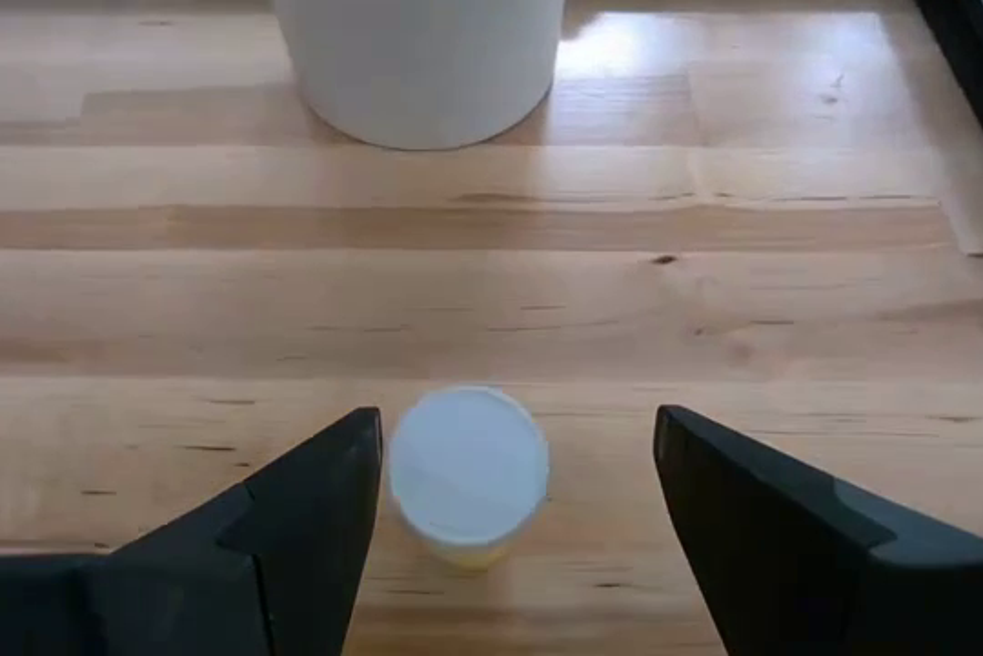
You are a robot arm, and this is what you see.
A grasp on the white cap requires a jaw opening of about 3 centimetres.
